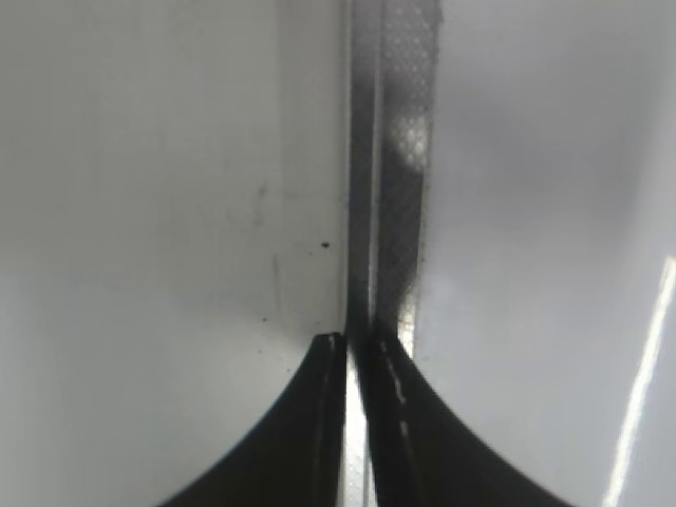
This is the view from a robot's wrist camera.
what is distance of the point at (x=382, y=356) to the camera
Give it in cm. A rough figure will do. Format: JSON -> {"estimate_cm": 10}
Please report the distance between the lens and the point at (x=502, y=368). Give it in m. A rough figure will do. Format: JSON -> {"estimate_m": 0.14}
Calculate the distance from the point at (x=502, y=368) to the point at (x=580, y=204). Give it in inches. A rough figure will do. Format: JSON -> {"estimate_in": 2}
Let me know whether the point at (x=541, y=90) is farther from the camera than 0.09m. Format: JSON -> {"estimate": true}
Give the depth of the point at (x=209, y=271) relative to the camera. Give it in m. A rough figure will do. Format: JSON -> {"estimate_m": 0.13}
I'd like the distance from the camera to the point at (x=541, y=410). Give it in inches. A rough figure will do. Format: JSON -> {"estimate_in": 6}
